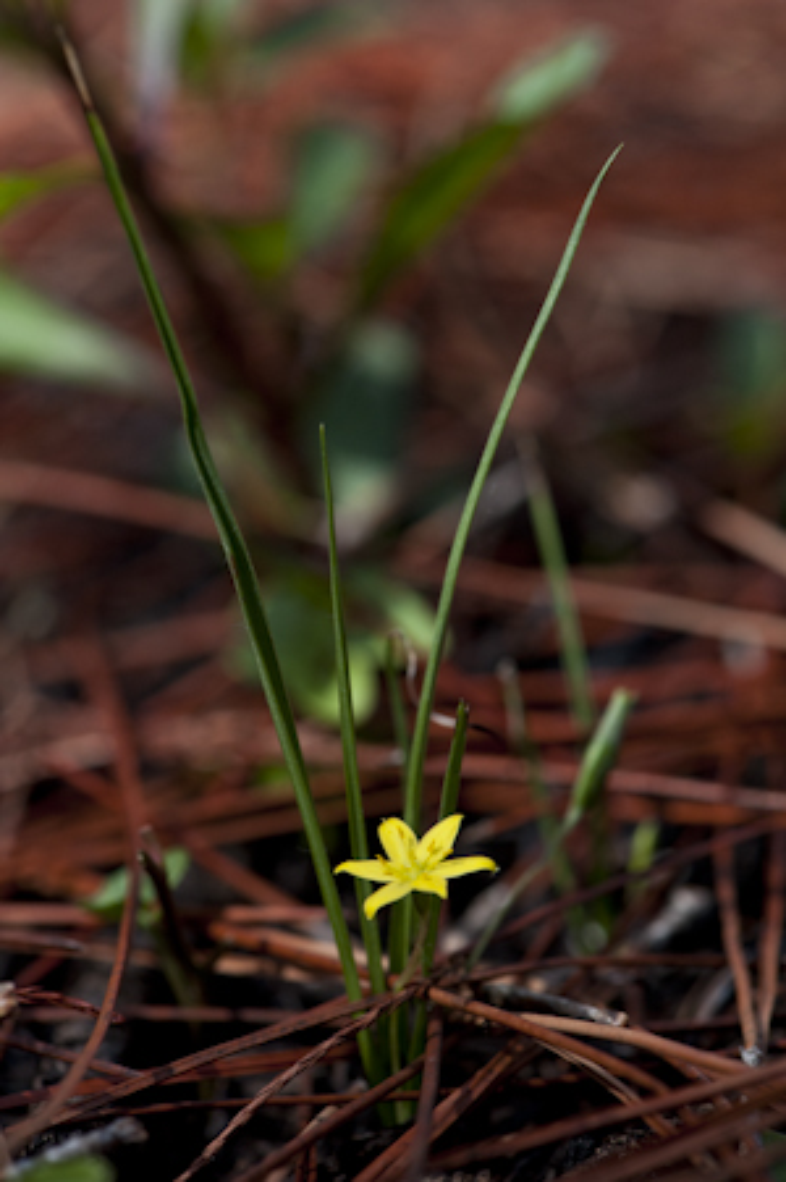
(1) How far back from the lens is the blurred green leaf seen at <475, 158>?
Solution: 29.6 centimetres
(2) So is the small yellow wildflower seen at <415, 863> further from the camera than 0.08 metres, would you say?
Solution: yes
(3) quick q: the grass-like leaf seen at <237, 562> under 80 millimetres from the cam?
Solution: no
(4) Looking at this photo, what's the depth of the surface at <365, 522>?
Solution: 33.9 centimetres
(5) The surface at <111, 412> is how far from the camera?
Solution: 40.8 centimetres
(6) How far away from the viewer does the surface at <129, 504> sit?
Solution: 35.8 centimetres
